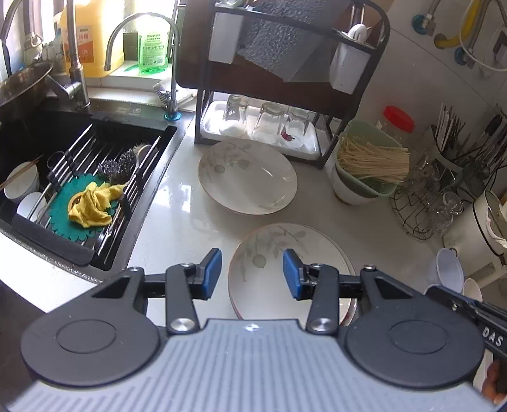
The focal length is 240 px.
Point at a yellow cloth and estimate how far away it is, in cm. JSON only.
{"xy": [93, 205], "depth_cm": 40.6}
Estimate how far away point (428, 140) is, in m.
0.529
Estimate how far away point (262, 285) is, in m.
0.344
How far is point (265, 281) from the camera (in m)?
0.350
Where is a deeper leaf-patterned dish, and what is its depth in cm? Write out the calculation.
Location: (247, 176)
Edge pixels: (199, 160), (295, 193)
Span in the image = sqrt((295 - 199)^2 + (193 - 160)^2) = 102 px
True span ≈ 18.8 cm
Distance = focal length * true span / span in the image = 240 * 18.8 / 102 = 44.2 cm
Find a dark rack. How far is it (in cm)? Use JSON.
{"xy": [294, 25], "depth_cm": 30.2}
